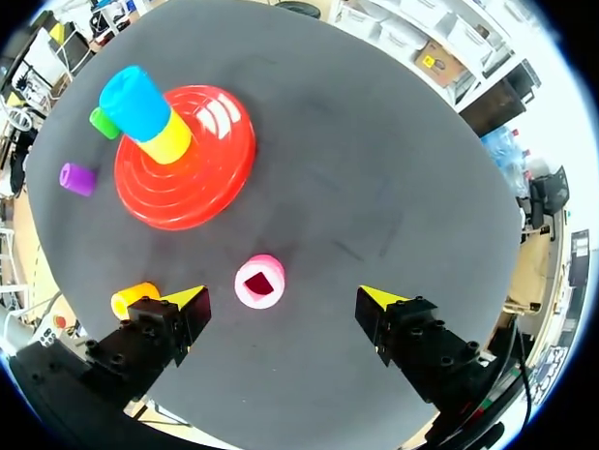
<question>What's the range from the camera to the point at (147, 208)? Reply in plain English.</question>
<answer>Around 15.8 cm.</answer>
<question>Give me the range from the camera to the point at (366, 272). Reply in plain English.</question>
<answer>About 19.9 cm from the camera.</answer>
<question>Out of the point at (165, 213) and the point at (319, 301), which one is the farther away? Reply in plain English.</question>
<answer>The point at (319, 301), I'd say.</answer>
